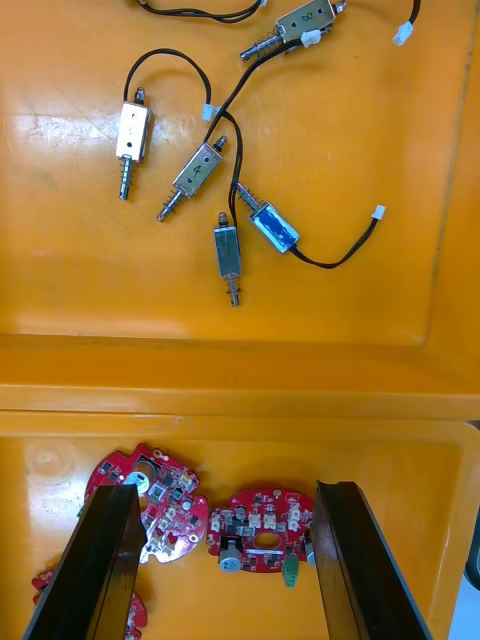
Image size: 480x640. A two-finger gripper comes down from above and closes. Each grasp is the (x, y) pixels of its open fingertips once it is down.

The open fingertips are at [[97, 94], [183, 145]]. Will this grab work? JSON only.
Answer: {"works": true}

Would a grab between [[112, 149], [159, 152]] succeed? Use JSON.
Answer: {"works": true}

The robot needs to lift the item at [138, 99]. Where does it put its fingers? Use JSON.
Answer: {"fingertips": [[103, 142], [164, 155]]}

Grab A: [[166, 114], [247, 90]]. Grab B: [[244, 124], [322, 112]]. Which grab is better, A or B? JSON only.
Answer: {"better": "A", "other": "misses"}

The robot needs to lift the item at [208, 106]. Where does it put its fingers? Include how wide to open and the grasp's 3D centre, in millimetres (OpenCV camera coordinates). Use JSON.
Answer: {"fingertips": [[181, 98], [229, 86]], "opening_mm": 28, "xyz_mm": [-14, -124, 223]}

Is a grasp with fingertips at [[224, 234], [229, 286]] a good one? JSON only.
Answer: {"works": false, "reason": "too_narrow"}

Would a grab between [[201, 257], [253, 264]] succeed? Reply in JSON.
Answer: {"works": true}

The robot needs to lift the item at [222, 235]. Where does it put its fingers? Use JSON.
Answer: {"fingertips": [[200, 261], [256, 258]]}

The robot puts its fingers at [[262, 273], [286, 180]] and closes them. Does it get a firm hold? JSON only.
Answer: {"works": true}

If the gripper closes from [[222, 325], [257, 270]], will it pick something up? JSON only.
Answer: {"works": false, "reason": "misses"}

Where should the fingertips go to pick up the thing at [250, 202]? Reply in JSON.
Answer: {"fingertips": [[254, 242], [294, 212]]}

